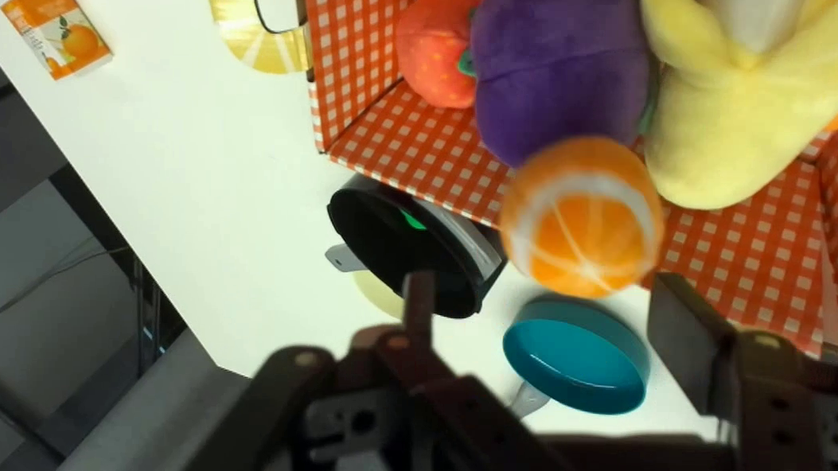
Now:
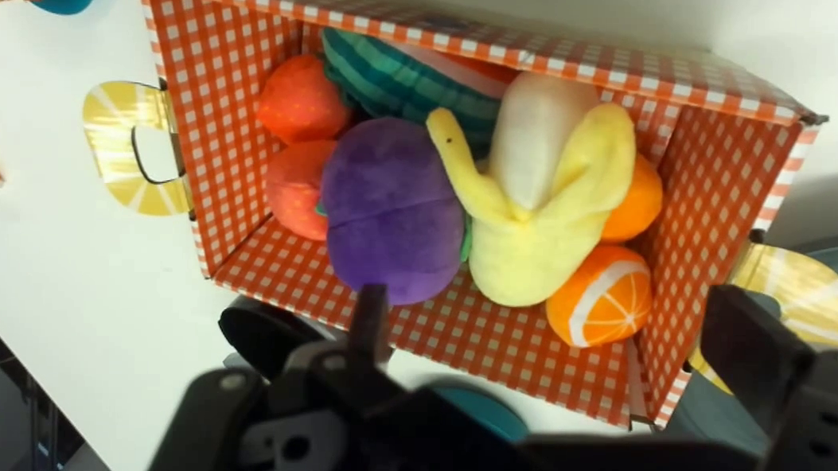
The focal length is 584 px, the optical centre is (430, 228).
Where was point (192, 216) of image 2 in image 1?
[310, 77]
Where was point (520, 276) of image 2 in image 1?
[723, 157]
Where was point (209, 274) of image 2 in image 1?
[324, 147]
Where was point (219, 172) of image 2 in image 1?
[342, 25]
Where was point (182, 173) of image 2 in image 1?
[303, 22]
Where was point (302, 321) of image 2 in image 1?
[422, 207]
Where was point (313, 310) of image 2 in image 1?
[438, 194]
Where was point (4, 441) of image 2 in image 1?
[114, 323]
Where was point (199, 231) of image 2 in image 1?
[316, 95]
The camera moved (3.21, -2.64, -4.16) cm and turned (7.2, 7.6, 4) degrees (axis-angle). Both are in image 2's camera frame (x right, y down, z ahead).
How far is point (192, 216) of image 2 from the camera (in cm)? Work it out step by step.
Same point in image 1: (310, 77)
Lens distortion: small
With the camera's turn undone = (310, 77) rotated by (-7.2, -7.6, -4) degrees = (222, 161)
Disparity in y = 161 − 216 = -55 px
Pixels from centre = 161 − 228 = -67 px
Depth = (focal length × move down − pixels from centre × move ahead) / disparity = (584 × (-2.64) − (-67) × (-4.16)) / (-55) = (-1541.76 − 278.72) / (-55) = -1820.48 / (-55) = 33.1 cm
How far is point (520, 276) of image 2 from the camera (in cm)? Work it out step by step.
Same point in image 1: (723, 157)
Lens distortion: small
With the camera's turn undone = (723, 157) rotated by (-7.2, -7.6, -4) degrees = (627, 216)
Disparity in x = 627 − 520 = 107 px
Pixels from centre = 627 − 430 = 197 px
Depth = (focal length × move right − pixels from centre × move ahead) / disparity = (584 × 3.21 − 197 × (-4.16)) / 107 = (1874.64 − (-819.52)) / 107 = 2694.16 / 107 = 25.2 cm
